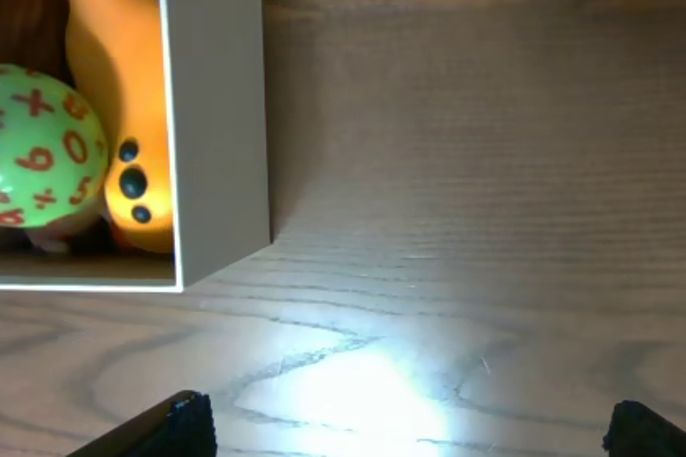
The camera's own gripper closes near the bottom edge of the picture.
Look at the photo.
claw tip to the ball near (x=12, y=141) distance - 19.4 centimeters.
the container near (x=218, y=102) offset left or right of the fingertips - Left: 8.5 centimeters.
required vertical fingertip shift to the yellow toy near (x=126, y=116), wrist frame - Up: 2.4 centimeters.
